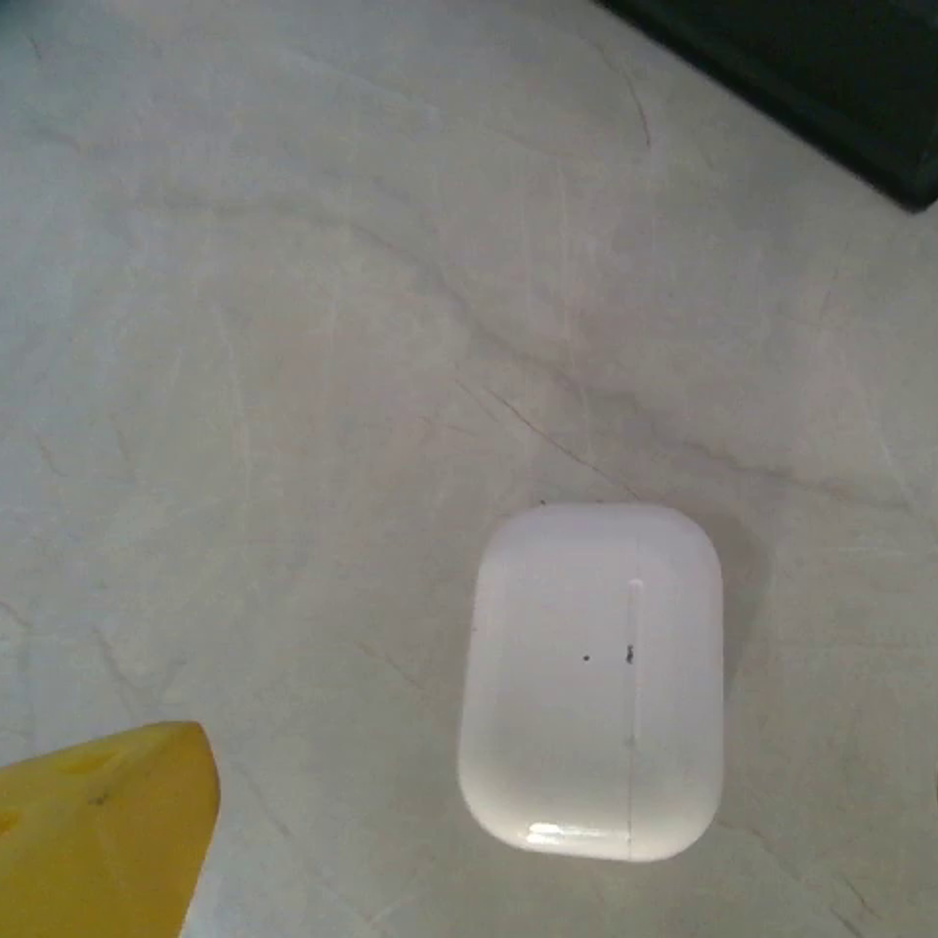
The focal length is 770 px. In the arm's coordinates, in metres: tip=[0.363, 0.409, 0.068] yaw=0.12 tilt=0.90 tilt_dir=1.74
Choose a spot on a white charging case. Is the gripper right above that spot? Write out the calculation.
White charging case: pixel (593, 679)
Where the gripper would land: (589, 778)
Gap right in the image ≈ 0.001 m
Gap up in the image ≈ 0.016 m
Image right, in the arm's axes = (cos(yaw), sin(yaw)) = (cos(0.12), sin(0.12)) = (0.993, 0.120)
Image up, in the arm's axes = (-sin(yaw), cos(yaw)) = (-0.120, 0.993)
Move = gap right × image right + gap up × image up = 0.001 × (0.993, 0.120) + 0.016 × (-0.120, 0.993) = (-0.001, 0.016) m
New position = tip + move = (0.363, 0.409) + (-0.001, 0.016) = (0.362, 0.425) m
Length of the move = √((-0.001)² + 0.016²) = 0.016 m
Lined up (within 0.02 m)? 0.016 < 0.02, so yes
